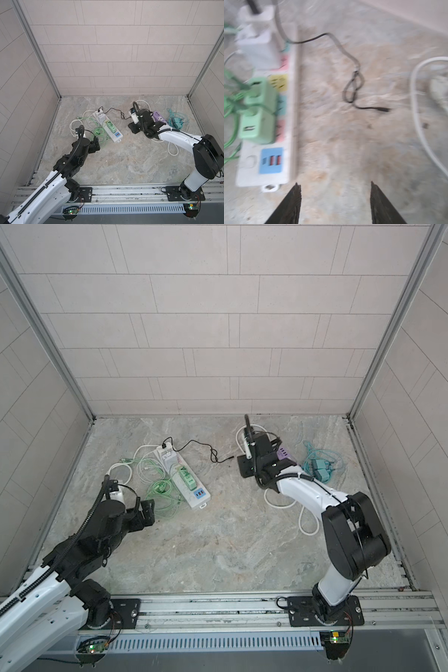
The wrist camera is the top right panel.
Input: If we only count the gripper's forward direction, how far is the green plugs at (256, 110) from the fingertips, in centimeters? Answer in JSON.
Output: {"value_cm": 9.2}
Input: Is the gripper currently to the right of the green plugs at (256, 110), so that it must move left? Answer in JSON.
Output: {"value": true}
